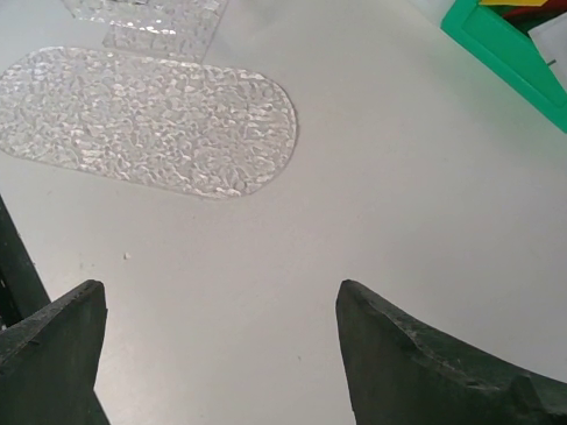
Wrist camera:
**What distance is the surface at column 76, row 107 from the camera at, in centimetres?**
Around 43.7 centimetres

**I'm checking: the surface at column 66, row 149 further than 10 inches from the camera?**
Yes

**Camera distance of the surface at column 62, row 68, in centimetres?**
Around 45.4 centimetres

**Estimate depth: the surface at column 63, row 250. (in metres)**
Around 0.390 metres

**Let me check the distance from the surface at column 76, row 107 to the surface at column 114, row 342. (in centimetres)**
Around 21.6 centimetres

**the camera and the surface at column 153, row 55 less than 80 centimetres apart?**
Yes

